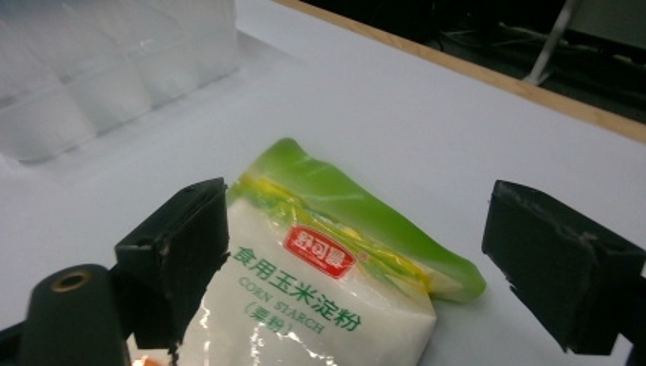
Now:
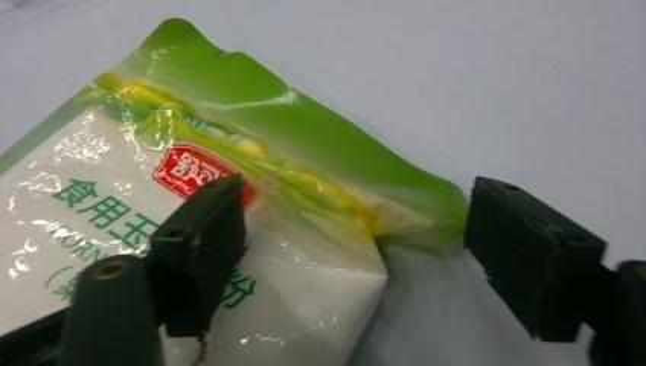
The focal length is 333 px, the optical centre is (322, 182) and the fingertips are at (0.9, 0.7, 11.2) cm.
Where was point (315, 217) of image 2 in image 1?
[394, 278]
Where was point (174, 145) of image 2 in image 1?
[295, 226]
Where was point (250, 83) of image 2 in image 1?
[335, 183]
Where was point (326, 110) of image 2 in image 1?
[386, 206]
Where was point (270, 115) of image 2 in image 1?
[353, 208]
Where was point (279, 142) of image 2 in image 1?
[365, 228]
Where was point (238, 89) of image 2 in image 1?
[327, 186]
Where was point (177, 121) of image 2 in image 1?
[298, 210]
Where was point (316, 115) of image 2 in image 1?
[381, 209]
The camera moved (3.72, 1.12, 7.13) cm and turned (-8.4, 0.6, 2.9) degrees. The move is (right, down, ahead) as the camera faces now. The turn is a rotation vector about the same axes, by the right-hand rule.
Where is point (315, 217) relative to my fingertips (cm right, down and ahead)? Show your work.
In image 1: (394, 278)
Lens distortion: small
With the camera's turn undone = (394, 278) rotated by (8.4, -0.6, -2.9) degrees = (392, 223)
Parallax in x = 392 - 315 = 77 px
Pixels from centre = 392 - 322 = 70 px
Depth = (focal length * move right - pixels from centre * move ahead) / parallax = (333 * 3.72 - 70 * 7.13) / 77 = (1238.76 - 499.1) / 77 = 739.66 / 77 = 9.6 cm
Right of the camera = (x - centre x) * depth / focal length = (315 - 322) * 9.6 / 333 = -0.2 cm
Down from the camera = (y - centre y) * depth / focal length = (217 - 182) * 9.6 / 333 = 1.0 cm
From the fingertips = (right, down, depth) - fingertips = (-0.2, 1.0, 9.6) - (0.9, 0.7, 11.2) = (-1.1, 0.3, -1.6) cm
Between the fingers? yes
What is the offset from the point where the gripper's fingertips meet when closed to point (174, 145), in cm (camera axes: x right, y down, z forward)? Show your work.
In image 1: (295, 226)
Lens distortion: small
With the camera's turn undone = (295, 226) rotated by (8.4, -0.6, -2.9) degrees = (293, 178)
Parallax in x = 293 - 174 = 119 px
Pixels from centre = 293 - 322 = -29 px
Depth = (focal length * move right - pixels from centre * move ahead) / parallax = (333 * 3.72 - (-29) * 7.13) / 119 = (1238.76 - (-206.77)) / 119 = 1445.53 / 119 = 12.1 cm
Right of the camera = (x - centre x) * depth / focal length = (174 - 322) * 12.1 / 333 = -5.4 cm
Down from the camera = (y - centre y) * depth / focal length = (145 - 182) * 12.1 / 333 = -1.3 cm
From the fingertips = (right, down, depth) - fingertips = (-5.4, -1.3, 12.1) - (0.9, 0.7, 11.2) = (-6.3, -2.0, 0.9) cm
Between the fingers? no
